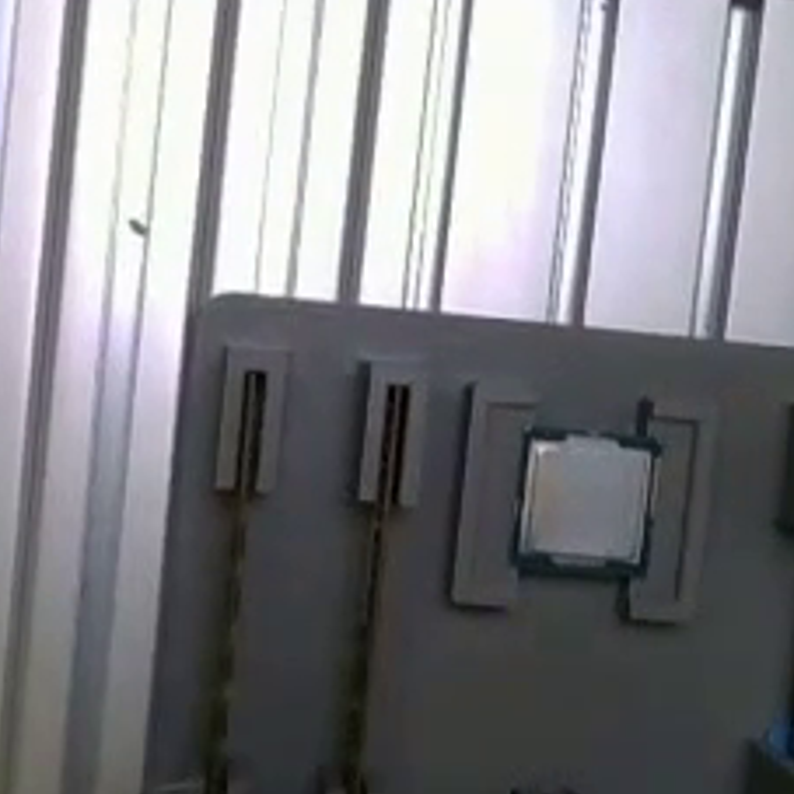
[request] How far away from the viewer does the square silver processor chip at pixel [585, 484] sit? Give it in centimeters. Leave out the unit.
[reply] 35.9
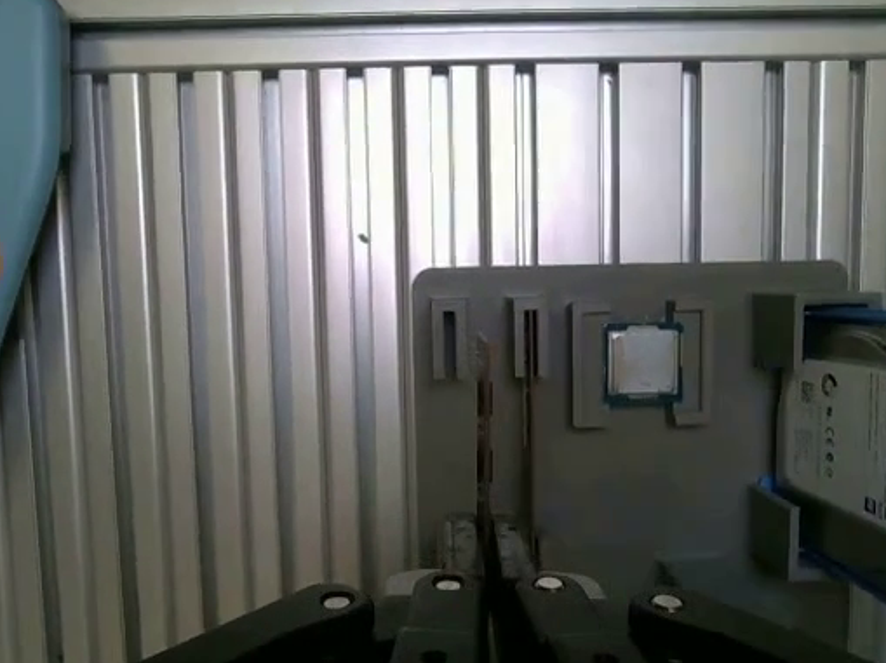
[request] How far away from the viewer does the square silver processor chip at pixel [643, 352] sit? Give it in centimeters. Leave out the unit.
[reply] 31.1
